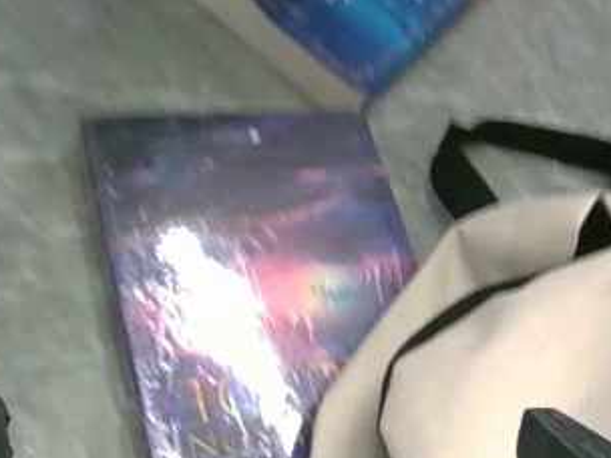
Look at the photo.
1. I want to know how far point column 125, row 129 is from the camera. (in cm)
42
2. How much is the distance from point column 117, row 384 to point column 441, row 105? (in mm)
262
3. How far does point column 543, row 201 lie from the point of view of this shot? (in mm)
393
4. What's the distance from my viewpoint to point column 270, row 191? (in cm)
42
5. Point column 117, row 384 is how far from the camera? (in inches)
15
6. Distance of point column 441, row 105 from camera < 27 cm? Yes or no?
No.
